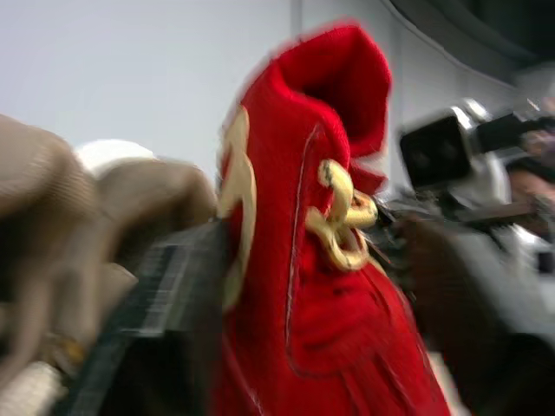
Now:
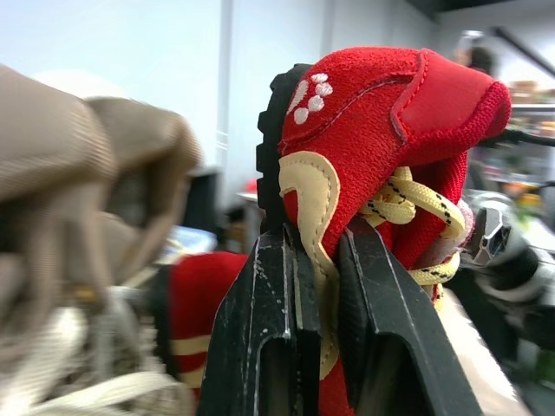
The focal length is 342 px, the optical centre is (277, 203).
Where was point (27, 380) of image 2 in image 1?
out of view
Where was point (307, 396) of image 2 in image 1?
on the gripper
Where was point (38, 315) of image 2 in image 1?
[9, 370]
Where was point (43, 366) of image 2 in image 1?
out of view
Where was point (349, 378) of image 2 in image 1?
on the gripper
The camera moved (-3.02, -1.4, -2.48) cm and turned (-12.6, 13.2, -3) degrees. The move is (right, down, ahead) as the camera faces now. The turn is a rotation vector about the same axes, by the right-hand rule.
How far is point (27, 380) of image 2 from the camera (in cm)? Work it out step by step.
In image 1: out of view, so can't triangulate
Depth ≈ 11.3 cm
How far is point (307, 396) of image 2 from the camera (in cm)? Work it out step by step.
In image 1: it moves with the camera, so can't triangulate
Depth ≈ 6.3 cm
